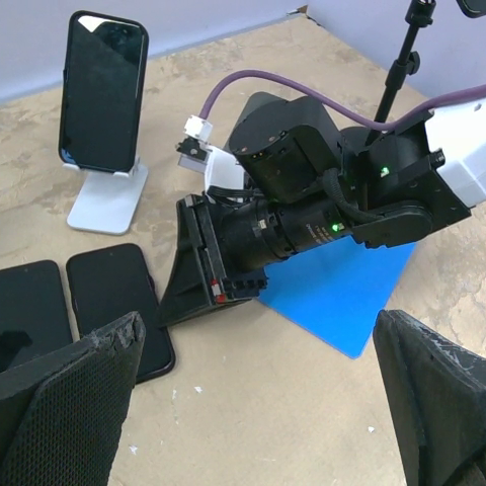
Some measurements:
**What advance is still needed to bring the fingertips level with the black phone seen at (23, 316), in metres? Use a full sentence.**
The approach depth from the fingertips to the black phone seen at (23, 316) is about 0.139 m.

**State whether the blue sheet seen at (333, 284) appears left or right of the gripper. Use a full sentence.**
In this image, the blue sheet seen at (333, 284) sits on the gripper's right.

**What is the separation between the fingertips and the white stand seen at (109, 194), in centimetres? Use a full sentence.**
The gap from the gripper tips to the white stand seen at (109, 194) is around 41.6 cm.

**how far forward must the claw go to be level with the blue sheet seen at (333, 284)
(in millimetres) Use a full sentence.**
The blue sheet seen at (333, 284) lies ahead of the gripper tips, along the gripper axis, by 219 mm.

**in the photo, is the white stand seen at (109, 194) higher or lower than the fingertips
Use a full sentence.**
The white stand seen at (109, 194) is higher in the photo.

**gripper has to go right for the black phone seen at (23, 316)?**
no

